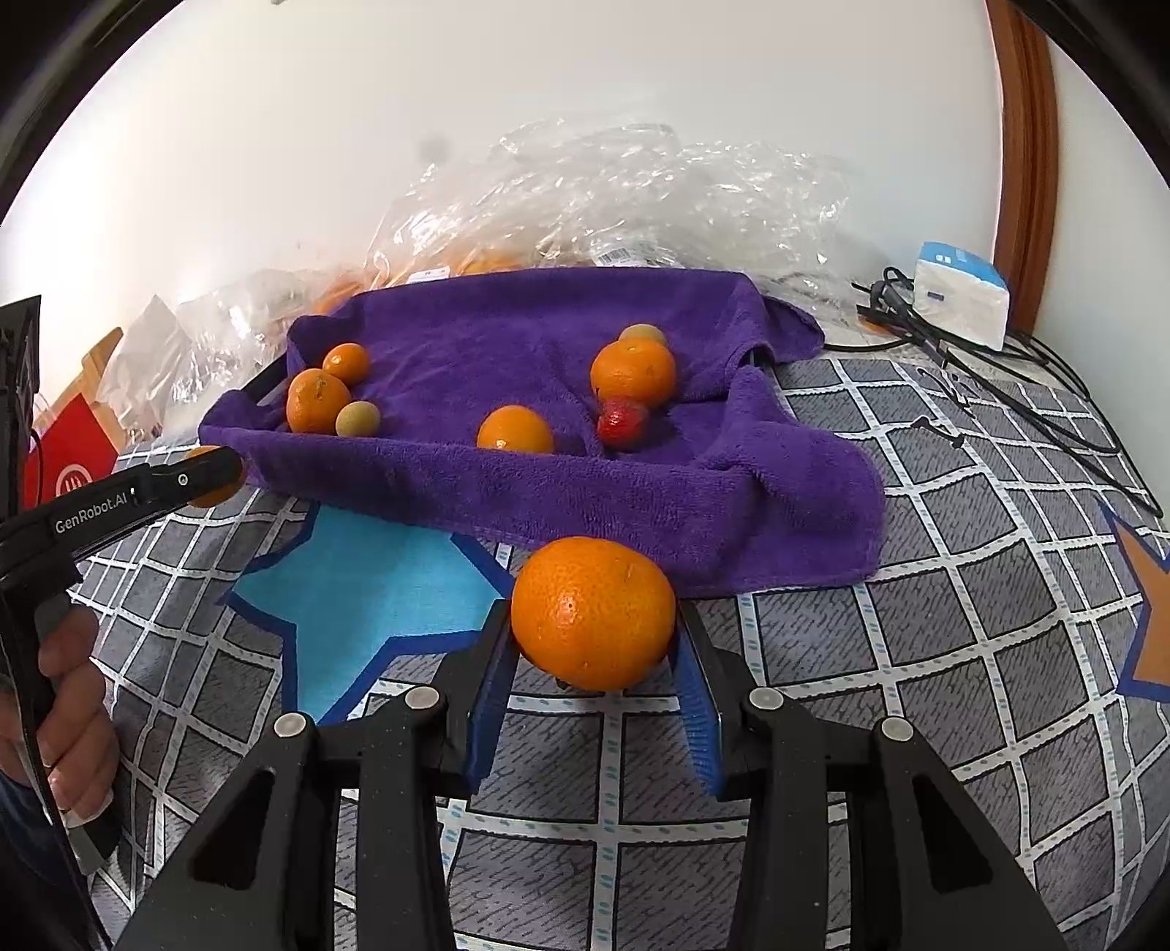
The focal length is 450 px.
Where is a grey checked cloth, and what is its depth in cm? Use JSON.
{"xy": [567, 813], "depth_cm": 9.7}
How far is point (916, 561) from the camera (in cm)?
13.4
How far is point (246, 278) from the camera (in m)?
0.320
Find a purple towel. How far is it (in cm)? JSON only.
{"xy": [737, 497], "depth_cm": 12.8}
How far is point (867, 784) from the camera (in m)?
0.057
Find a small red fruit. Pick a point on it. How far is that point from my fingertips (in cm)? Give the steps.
Where the fingertips would meet: at (597, 621), depth ≈ 12.9 cm
Small red fruit: at (623, 418), depth ≈ 18.0 cm
Ahead = object depth − fingertip depth = 18.0 − 12.9 = 5.1 cm
Right of the fingertips ≈ 1.1 cm
Down from the fingertips ≈ -6.8 cm
Straight-line distance = √(ahead² + right² + down²) = √(5.1² + 1.1² + (-6.8)²) = 8.6 cm
